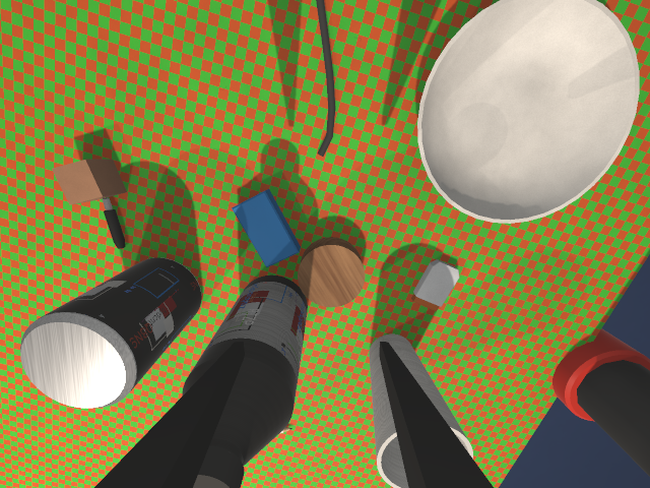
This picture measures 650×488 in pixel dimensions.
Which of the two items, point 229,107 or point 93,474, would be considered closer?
point 229,107

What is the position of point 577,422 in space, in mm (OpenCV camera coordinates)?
(1039, 734, 1184)

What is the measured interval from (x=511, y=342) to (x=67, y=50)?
0.48 meters

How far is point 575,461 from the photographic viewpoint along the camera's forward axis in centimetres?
124.5

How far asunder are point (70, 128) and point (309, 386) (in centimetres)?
33.5

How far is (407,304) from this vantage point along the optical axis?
0.29m

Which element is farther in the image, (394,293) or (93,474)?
(93,474)

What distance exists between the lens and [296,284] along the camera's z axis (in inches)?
11.22

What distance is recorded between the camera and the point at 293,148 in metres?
0.25

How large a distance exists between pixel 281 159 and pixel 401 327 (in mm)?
204

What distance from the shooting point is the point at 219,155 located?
25.1 cm

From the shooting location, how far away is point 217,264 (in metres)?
0.28

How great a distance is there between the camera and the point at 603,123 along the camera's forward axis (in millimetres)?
221

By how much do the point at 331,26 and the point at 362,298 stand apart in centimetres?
23.4

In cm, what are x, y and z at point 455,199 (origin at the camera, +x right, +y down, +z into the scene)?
(10.5, -3.6, 23.2)

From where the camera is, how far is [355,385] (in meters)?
0.32

